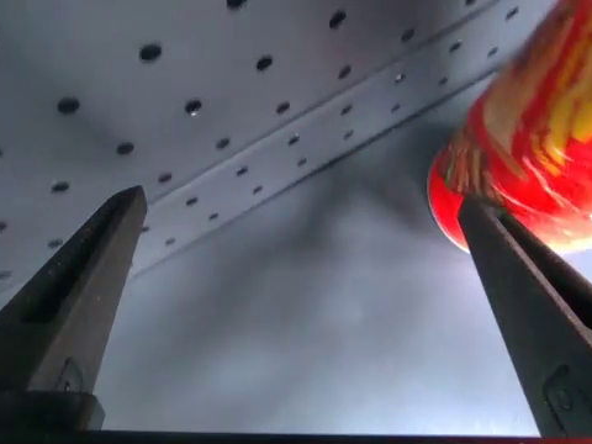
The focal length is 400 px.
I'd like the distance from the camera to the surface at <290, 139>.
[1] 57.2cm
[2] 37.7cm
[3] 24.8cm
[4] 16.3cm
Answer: 4
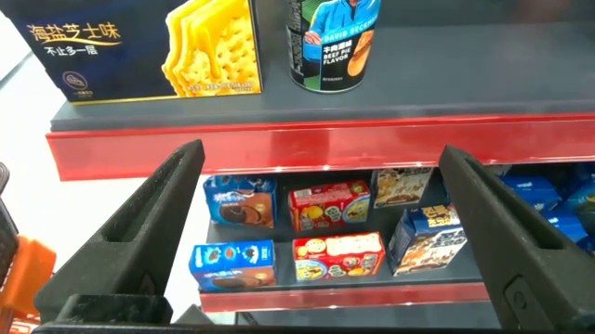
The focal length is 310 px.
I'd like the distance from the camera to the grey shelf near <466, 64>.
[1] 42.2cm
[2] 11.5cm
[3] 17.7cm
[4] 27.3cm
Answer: 4
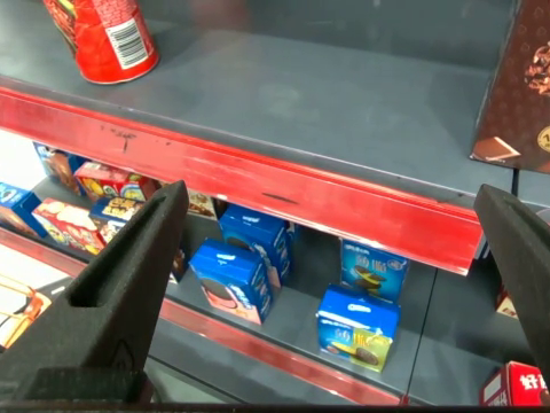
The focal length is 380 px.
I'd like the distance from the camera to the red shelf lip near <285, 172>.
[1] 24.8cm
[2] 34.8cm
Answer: 1
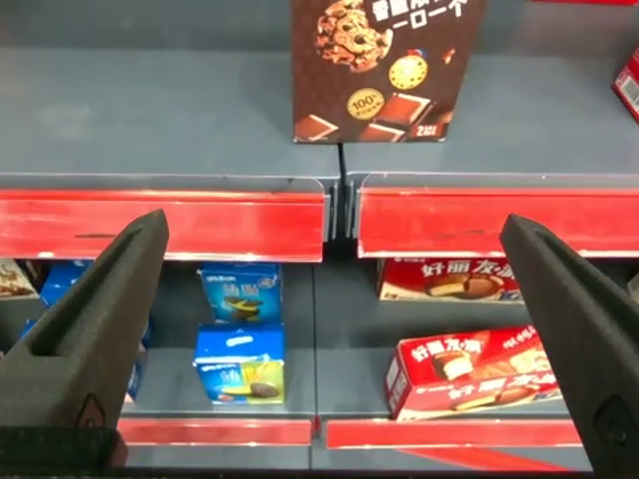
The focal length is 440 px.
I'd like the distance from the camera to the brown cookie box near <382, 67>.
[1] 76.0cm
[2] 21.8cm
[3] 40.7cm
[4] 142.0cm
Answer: 2
